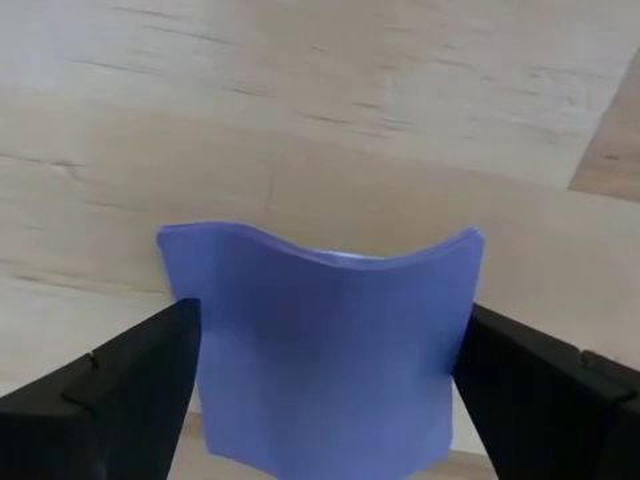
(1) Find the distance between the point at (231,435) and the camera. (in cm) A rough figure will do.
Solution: The point at (231,435) lies at roughly 11 cm from the camera.
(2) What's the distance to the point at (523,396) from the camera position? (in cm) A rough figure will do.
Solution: The distance from the camera to the point at (523,396) is 8 cm.
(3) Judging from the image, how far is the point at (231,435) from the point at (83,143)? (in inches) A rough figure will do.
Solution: The segment joining the point at (231,435) and the point at (83,143) has a length of 3 in.
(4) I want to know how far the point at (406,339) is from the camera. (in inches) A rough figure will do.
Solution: The point at (406,339) is at a depth of 4 in.
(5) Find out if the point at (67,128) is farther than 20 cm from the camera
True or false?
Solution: False
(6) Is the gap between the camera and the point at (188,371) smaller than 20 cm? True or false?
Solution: True
